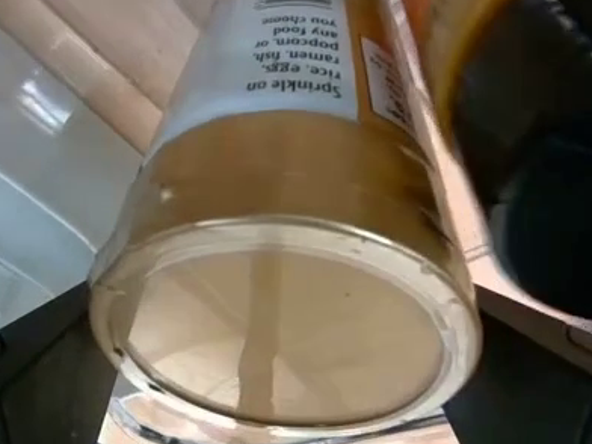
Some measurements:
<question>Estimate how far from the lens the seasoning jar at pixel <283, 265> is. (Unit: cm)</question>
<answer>7.1cm.</answer>
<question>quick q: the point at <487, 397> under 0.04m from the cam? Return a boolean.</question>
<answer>False</answer>
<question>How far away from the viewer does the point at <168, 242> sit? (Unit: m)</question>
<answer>0.068m.</answer>
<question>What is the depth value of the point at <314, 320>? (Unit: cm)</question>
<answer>7.9cm.</answer>
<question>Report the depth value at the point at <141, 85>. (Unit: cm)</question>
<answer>17.4cm.</answer>
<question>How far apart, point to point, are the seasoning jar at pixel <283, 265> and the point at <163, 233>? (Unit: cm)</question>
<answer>1.7cm.</answer>
